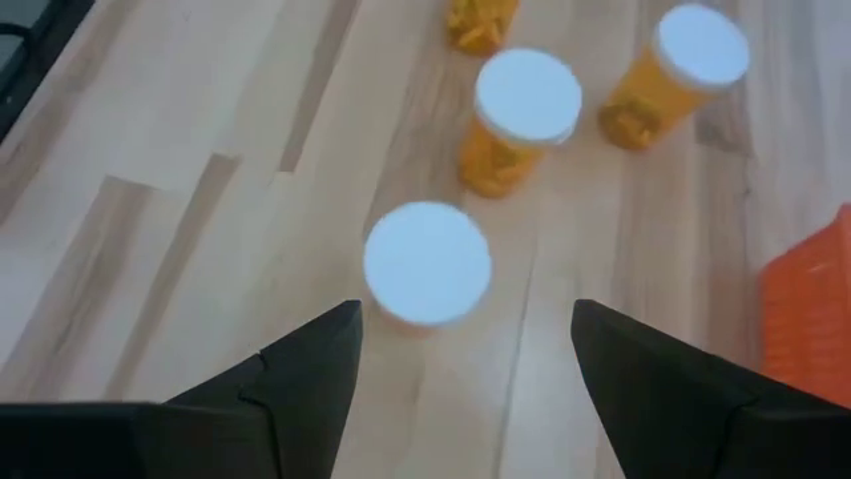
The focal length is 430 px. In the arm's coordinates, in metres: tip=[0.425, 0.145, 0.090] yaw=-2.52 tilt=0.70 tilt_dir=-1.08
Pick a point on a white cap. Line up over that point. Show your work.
White cap: pixel (427, 254)
Where the gripper would land: (444, 334)
Offset right in the image: about -0.007 m
Offset up in the image: about 0.027 m
Image right, in the arm's axes = (cos(yaw), sin(yaw)) = (cos(-2.52), sin(-2.52)) = (-0.813, -0.582)
Image up, in the arm's axes = (-sin(yaw), cos(yaw)) = (0.582, -0.813)
Move = offset right * image right + offset up * image up = -0.007 * (-0.813, -0.582) + 0.027 * (0.582, -0.813) = (0.021, -0.018) m
Goal = tip + move = (0.425, 0.145) + (0.021, -0.018) = (0.446, 0.127) m
Distance to move = sqrt(0.021^2 + (-0.018)^2) = 0.028 m
Lined up already (within 0.02 m)? 0.028 >= 0.02, so no
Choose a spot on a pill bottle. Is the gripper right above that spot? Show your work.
Pill bottle: pixel (527, 107)
Where the gripper would land: (444, 334)
Offset right in the image: about 0.034 m
Offset up in the image: about 0.092 m
Image right, in the arm's axes = (cos(yaw), sin(yaw)) = (cos(-2.52), sin(-2.52)) = (-0.813, -0.582)
Image up, in the arm's axes = (-sin(yaw), cos(yaw)) = (0.582, -0.813)
Move = offset right * image right + offset up * image up = 0.034 * (-0.813, -0.582) + 0.092 * (0.582, -0.813) = (0.026, -0.095) m
Goal = tip + move = (0.425, 0.145) + (0.026, -0.095) = (0.451, 0.050) m
Distance to move = sqrt(0.026^2 + (-0.095)^2) = 0.098 m
Lined up (within 0.02 m)? 0.098 >= 0.02, so no
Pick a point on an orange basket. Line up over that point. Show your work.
Orange basket: pixel (805, 280)
Where the gripper would land: (444, 334)
Offset right in the image: about 0.176 m
Offset up in the image: about 0.031 m
Image right, in the arm's axes = (cos(yaw), sin(yaw)) = (cos(-2.52), sin(-2.52)) = (-0.813, -0.582)
Image up, in the arm's axes = (-sin(yaw), cos(yaw)) = (0.582, -0.813)
Move = offset right * image right + offset up * image up = 0.176 * (-0.813, -0.582) + 0.031 * (0.582, -0.813) = (-0.125, -0.128) m
Goal = tip + move = (0.425, 0.145) + (-0.125, -0.128) = (0.300, 0.017) m
Distance to move = sqrt((-0.125)^2 + (-0.128)^2) = 0.179 m
Lined up already (within 0.02 m)? 0.179 >= 0.02, so no
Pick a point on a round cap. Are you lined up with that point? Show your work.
Round cap: pixel (701, 41)
Where the gripper would land: (444, 334)
Offset right in the image: about 0.121 m
Offset up in the image: about 0.135 m
Image right, in the arm's axes = (cos(yaw), sin(yaw)) = (cos(-2.52), sin(-2.52)) = (-0.813, -0.582)
Image up, in the arm's axes = (-sin(yaw), cos(yaw)) = (0.582, -0.813)
Move = offset right * image right + offset up * image up = 0.121 * (-0.813, -0.582) + 0.135 * (0.582, -0.813) = (-0.020, -0.180) m
Goal = tip + move = (0.425, 0.145) + (-0.020, -0.180) = (0.405, -0.035) m
Distance to move = sqrt((-0.020)^2 + (-0.180)^2) = 0.181 m
Lined up (within 0.02 m)? 0.181 >= 0.02, so no
